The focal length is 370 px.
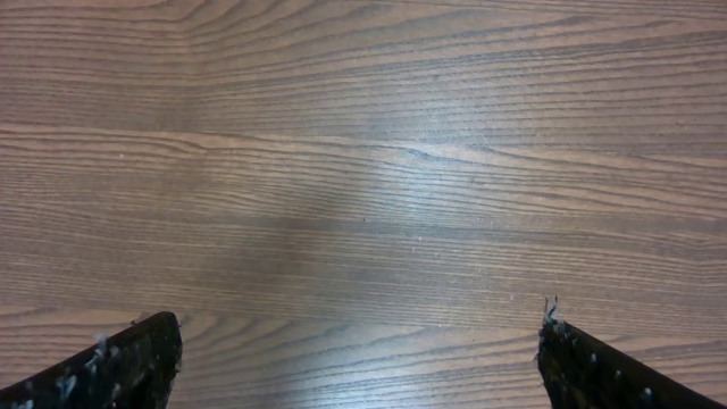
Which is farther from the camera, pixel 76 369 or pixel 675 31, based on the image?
pixel 675 31

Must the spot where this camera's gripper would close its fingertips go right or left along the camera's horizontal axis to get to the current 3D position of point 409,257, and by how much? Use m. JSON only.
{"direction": "right", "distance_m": 0.041}

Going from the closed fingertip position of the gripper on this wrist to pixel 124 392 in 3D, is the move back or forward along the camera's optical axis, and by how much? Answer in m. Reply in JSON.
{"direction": "back", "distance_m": 0.019}

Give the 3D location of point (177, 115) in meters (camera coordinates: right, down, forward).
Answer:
(-0.164, -0.079, 0.322)

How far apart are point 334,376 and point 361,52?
288 mm

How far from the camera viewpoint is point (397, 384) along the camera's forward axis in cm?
33.1

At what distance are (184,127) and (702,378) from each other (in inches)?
20.31

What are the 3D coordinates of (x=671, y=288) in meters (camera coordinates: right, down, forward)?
(0.277, 0.074, 0.329)

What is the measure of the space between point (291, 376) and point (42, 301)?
233 mm

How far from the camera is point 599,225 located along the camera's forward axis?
1.073ft

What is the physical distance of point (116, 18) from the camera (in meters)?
0.319

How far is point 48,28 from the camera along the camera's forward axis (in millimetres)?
320

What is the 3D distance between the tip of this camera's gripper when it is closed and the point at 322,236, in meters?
0.234

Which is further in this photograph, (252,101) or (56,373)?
(252,101)

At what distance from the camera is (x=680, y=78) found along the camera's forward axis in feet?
1.060

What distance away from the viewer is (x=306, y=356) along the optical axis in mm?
330

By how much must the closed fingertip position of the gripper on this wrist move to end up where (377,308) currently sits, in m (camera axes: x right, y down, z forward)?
(0.013, 0.058, 0.233)

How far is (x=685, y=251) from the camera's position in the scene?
0.328m

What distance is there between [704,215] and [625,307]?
0.356 ft

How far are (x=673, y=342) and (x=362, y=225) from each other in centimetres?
30.0

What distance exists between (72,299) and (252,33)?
0.286 meters

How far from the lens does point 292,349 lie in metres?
0.329

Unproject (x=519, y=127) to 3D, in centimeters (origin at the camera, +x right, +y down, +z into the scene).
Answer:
(13.7, -6.8, 32.4)

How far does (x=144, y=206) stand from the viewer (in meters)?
0.325
